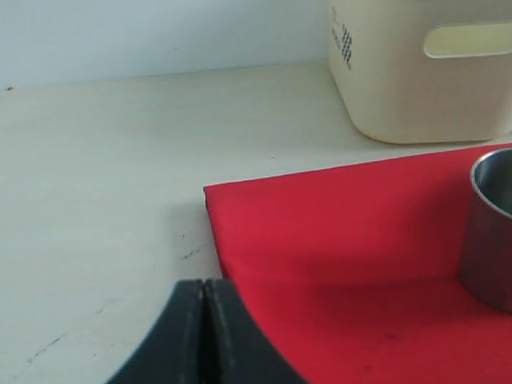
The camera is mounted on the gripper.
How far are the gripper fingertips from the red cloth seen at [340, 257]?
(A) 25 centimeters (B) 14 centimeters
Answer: (A)
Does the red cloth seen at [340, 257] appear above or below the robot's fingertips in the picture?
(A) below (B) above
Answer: (B)
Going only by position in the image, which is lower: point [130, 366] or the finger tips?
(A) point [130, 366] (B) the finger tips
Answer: (A)
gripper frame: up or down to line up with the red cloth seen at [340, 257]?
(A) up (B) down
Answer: (B)
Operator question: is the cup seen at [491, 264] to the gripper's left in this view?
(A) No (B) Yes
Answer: (A)
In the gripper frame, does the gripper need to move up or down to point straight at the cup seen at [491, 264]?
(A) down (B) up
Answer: (A)
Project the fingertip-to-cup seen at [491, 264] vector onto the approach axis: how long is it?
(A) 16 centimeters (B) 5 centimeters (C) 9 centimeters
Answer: (A)
